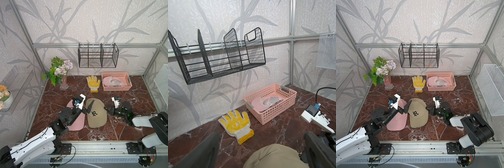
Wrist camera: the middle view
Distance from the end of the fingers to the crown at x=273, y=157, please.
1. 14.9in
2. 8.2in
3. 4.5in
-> 2.
